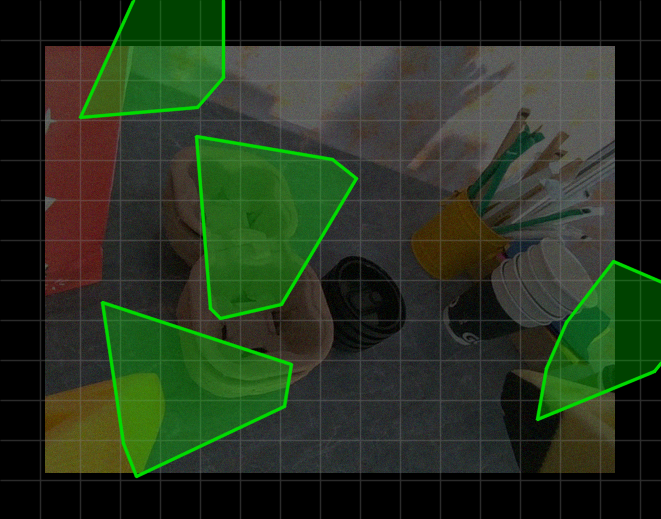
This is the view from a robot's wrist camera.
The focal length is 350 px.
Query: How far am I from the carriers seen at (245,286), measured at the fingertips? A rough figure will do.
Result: 209 mm
